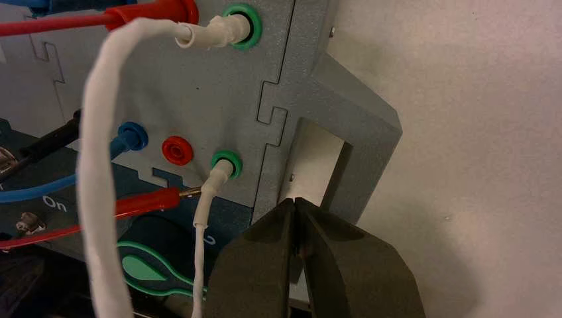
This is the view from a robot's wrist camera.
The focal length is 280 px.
Operator: Is the spot at (28, 219) less than 41 centimetres from the camera?
Robot: Yep
Operator: Is the spot at (276, 220) less than 5.7 centimetres from the camera?
Robot: Nope
Operator: Is the spot at (557, 168) less than 9 centimetres from the camera?
Robot: Nope
Operator: Is the spot at (542, 275) less than 10 centimetres from the camera?
Robot: Nope
Operator: Is the spot at (452, 20) less than 30 centimetres from the camera?
Robot: Yep
Operator: Is the spot at (258, 269) less than 17 centimetres from the camera?
Robot: Yep
Operator: Find the real distance, not the image one, between the spot at (557, 168) and the spot at (542, 275). (Unit: centimeters)
Robot: Roughly 10.1 centimetres
